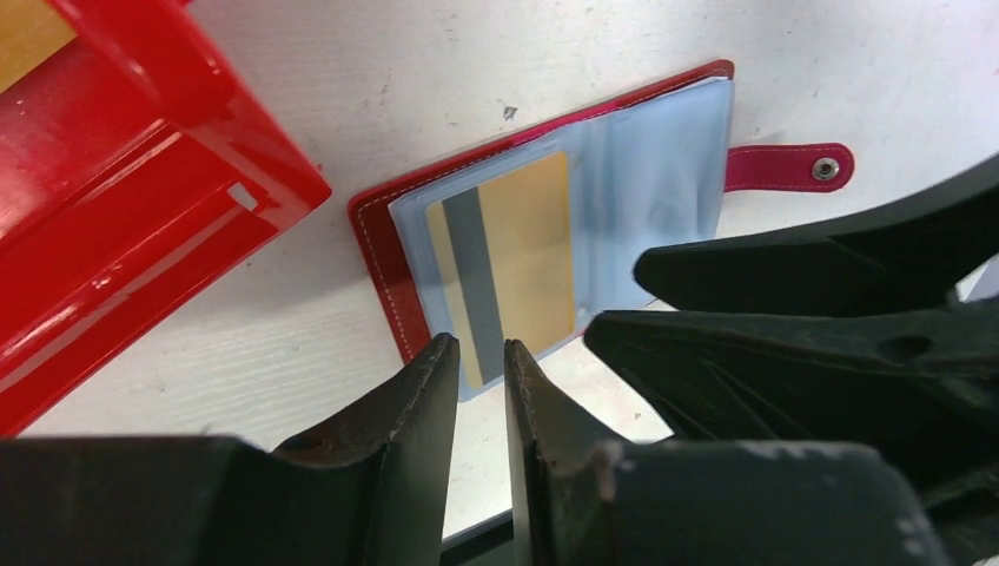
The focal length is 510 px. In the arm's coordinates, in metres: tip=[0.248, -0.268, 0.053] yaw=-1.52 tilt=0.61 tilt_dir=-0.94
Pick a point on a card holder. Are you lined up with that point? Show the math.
Card holder: at (636, 152)
Going straight down, the gripper lands at: (427, 286)
Offset right in the image ~ 0.085 m
Offset up in the image ~ 0.036 m
Image right, in the arm's axes = (cos(yaw), sin(yaw)) = (cos(-1.52), sin(-1.52)) = (0.051, -0.999)
Image up, in the arm's axes = (-sin(yaw), cos(yaw)) = (0.999, 0.051)
Move = offset right * image right + offset up * image up = 0.085 * (0.051, -0.999) + 0.036 * (0.999, 0.051) = (0.040, -0.083) m
Goal = tip + move = (0.248, -0.268) + (0.040, -0.083) = (0.288, -0.351) m
Length of the move = sqrt(0.040**2 + (-0.083)**2) = 0.092 m
Lined up (within 0.02 m)? 0.092 >= 0.02, so no
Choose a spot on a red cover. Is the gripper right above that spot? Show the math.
Red cover: at (772, 168)
Going straight down, the gripper lands at: (427, 286)
Offset right in the image ~ 0.164 m
Offset up in the image ~ 0.018 m
Image right, in the arm's axes = (cos(yaw), sin(yaw)) = (cos(-1.52), sin(-1.52)) = (0.051, -0.999)
Image up, in the arm's axes = (-sin(yaw), cos(yaw)) = (0.999, 0.051)
Move = offset right * image right + offset up * image up = 0.164 * (0.051, -0.999) + 0.018 * (0.999, 0.051) = (0.026, -0.163) m
Goal = tip + move = (0.248, -0.268) + (0.026, -0.163) = (0.274, -0.431) m
Length of the move = sqrt(0.026**2 + (-0.163)**2) = 0.165 m
Lined up (within 0.02 m)? 0.165 >= 0.02, so no
